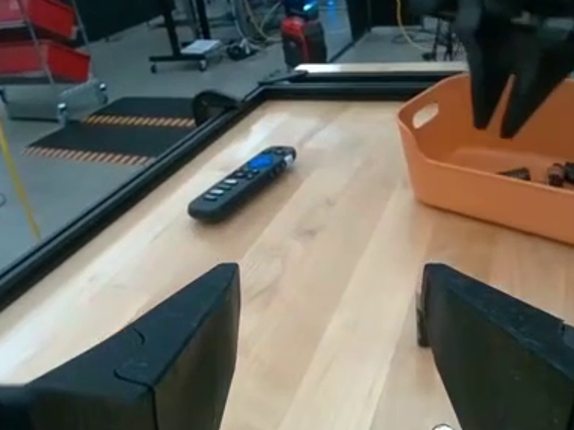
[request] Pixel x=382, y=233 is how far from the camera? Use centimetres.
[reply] 41.1 cm
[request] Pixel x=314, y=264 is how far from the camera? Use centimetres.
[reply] 38.9 cm
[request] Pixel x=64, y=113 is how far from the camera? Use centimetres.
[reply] 373.6 cm
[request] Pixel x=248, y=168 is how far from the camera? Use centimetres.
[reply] 50.9 cm
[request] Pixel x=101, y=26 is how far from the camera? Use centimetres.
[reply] 466.8 cm
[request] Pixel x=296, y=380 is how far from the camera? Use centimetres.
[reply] 29.8 cm
